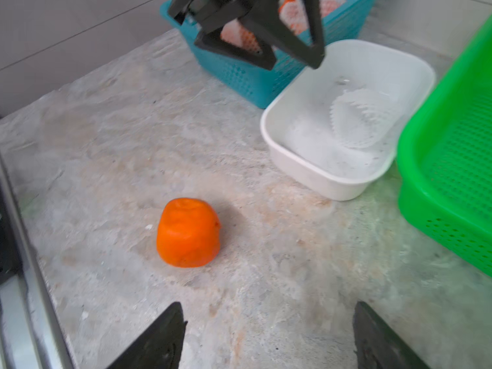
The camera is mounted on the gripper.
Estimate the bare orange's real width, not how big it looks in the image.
2.5 inches
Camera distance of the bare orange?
8.7 inches
